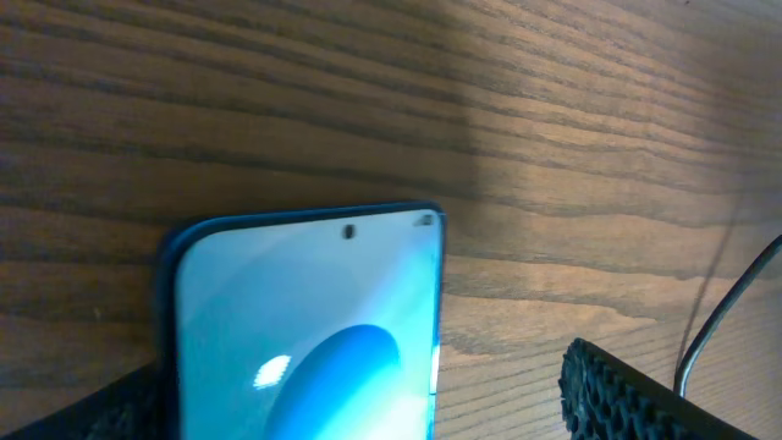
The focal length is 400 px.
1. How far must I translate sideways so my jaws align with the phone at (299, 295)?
It's 20 millimeters left.
